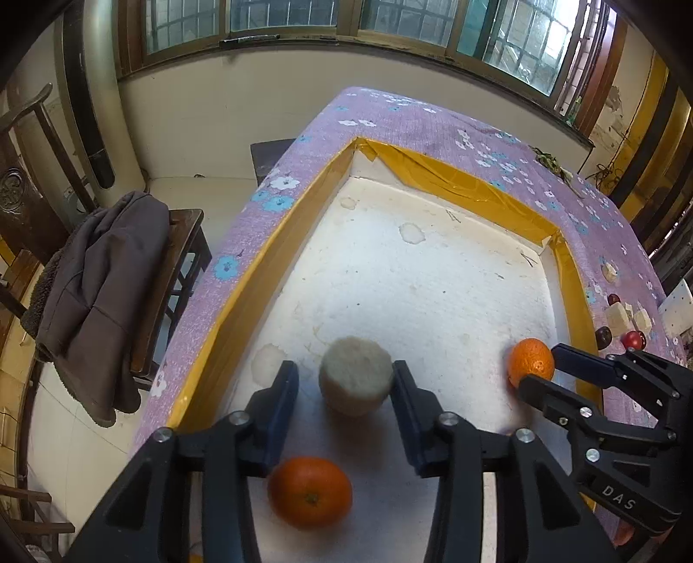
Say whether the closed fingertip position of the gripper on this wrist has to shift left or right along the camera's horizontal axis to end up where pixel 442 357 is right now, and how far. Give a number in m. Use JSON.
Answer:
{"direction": "right", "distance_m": 0.061}

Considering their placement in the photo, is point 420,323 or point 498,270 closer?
point 420,323

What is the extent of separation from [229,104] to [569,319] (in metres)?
1.52

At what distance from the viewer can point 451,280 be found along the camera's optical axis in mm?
183

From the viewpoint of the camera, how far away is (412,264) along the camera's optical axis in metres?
0.18

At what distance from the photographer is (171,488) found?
0.150 ft

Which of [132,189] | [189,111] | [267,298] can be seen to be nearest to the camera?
[267,298]

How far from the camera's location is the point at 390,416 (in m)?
0.13

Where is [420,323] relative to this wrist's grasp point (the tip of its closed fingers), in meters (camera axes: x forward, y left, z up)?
(0.029, -0.049, 0.019)

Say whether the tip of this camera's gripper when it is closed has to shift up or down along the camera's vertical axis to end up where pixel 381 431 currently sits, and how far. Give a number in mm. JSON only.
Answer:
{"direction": "down", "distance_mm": 32}

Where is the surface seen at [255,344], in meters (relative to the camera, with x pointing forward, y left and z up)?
(0.134, 0.046, -0.025)

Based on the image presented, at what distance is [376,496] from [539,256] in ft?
0.89

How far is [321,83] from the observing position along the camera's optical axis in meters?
0.91

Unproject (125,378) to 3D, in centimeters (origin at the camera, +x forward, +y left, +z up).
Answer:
(34.7, 39.0, -14.4)

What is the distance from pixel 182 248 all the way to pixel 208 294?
461 mm

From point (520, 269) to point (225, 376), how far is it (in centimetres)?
24.8

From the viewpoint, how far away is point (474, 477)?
5.0 centimetres

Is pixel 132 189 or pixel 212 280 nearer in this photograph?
pixel 212 280

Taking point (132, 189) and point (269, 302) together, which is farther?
point (132, 189)

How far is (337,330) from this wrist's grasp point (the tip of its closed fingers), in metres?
0.03

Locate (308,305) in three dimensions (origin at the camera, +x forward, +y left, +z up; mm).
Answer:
(154, 19, -4)

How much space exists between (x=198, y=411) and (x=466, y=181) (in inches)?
10.15

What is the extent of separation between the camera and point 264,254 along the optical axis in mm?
117

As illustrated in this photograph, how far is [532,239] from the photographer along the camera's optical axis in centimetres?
21.9

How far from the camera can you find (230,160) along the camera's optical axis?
51.29 inches

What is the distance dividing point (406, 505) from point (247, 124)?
1.52 metres

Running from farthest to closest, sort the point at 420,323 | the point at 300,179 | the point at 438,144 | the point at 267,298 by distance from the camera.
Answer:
1. the point at 438,144
2. the point at 300,179
3. the point at 420,323
4. the point at 267,298
